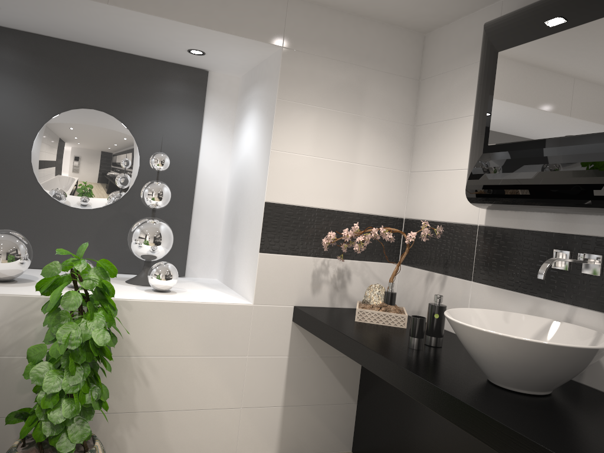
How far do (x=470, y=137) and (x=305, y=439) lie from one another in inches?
74.8

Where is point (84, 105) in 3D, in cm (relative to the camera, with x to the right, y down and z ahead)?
(-134, -64, 321)

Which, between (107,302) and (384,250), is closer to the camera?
(107,302)

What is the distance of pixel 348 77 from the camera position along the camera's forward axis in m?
2.99

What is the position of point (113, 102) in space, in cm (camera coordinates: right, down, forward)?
(-118, -67, 328)

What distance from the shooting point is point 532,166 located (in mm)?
1987

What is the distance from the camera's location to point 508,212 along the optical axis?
2.40m

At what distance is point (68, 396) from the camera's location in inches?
87.5

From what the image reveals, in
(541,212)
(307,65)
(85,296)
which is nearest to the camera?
(541,212)

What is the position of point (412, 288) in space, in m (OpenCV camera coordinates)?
(0.64, 0.45, 3.01)

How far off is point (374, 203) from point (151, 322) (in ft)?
4.60

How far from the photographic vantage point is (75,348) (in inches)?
85.9

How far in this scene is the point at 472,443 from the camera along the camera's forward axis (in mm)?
2196

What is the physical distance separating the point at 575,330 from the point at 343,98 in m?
1.69

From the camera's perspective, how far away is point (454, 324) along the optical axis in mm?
1800

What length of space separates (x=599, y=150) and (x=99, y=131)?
270cm

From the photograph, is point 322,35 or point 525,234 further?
point 322,35

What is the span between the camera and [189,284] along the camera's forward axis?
323cm

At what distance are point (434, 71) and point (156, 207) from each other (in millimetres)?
1812

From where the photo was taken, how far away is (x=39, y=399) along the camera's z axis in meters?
2.12

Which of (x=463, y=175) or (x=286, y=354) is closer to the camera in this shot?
(x=463, y=175)

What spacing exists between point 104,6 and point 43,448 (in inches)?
78.9

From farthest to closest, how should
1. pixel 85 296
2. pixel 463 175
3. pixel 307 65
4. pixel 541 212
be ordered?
pixel 307 65 > pixel 463 175 > pixel 85 296 > pixel 541 212
